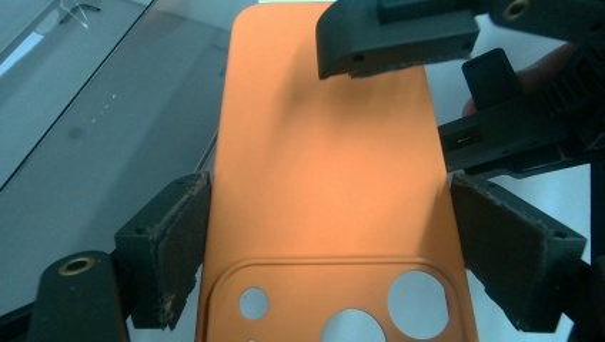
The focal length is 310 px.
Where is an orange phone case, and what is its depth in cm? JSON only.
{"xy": [333, 220], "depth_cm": 8.3}
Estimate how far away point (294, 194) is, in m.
0.085
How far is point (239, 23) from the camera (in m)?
0.113
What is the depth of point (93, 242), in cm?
16.4
